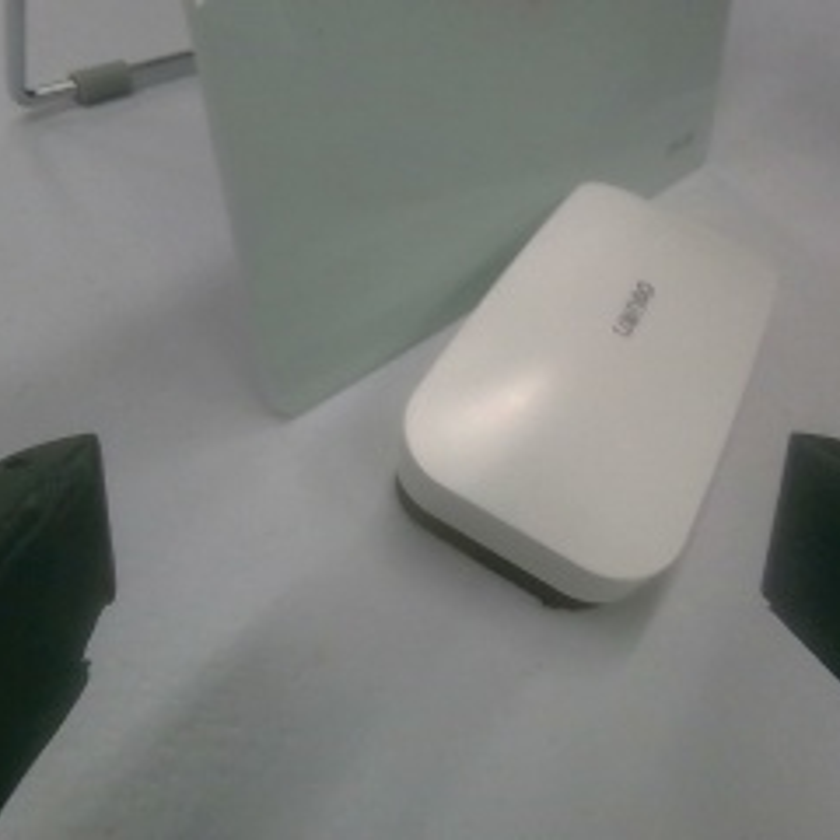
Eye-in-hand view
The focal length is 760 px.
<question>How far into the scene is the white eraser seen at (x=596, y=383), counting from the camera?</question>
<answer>Looks like 6.7 inches.</answer>
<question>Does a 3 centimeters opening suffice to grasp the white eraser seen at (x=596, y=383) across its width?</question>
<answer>No</answer>
